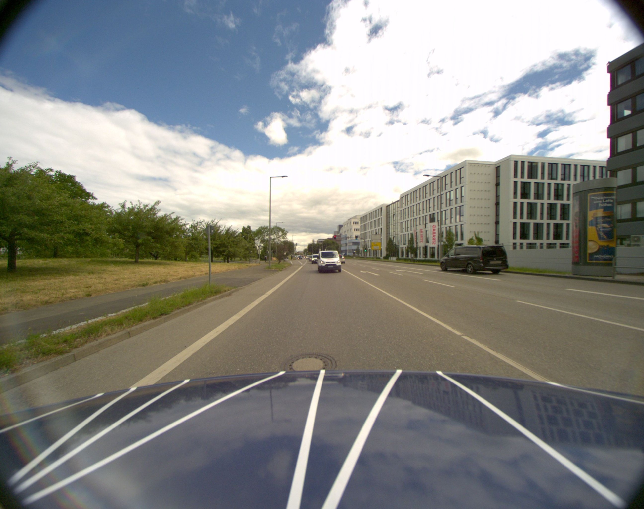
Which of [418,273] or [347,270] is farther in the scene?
[347,270]

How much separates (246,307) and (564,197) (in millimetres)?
57337

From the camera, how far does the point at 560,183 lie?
1580 inches

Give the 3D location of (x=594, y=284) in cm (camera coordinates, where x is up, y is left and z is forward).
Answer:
(-121, -1182, 986)

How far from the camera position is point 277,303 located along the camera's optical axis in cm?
807

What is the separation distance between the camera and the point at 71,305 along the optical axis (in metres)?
7.70

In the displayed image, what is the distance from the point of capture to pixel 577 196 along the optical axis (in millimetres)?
11663

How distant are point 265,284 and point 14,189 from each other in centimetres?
1186

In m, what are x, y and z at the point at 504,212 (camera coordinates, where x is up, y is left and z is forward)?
(7.90, -32.06, 39.92)

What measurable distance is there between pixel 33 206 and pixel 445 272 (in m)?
23.1

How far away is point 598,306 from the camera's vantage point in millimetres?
6247

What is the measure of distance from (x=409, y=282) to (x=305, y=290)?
18.7 ft

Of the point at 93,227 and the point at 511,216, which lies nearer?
the point at 93,227

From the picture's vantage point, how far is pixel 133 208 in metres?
17.3

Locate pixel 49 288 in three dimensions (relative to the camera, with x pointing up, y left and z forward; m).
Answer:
(-1.26, 10.87, 8.98)

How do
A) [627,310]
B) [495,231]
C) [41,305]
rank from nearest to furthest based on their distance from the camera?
[627,310] < [41,305] < [495,231]

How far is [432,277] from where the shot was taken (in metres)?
14.6

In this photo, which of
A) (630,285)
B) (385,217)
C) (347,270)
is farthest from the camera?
(385,217)

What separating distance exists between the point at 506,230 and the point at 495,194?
279 inches

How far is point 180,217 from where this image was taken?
70.1 ft

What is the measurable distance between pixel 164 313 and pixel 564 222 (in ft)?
193

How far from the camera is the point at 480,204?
135ft

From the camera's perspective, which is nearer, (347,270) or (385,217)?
(347,270)
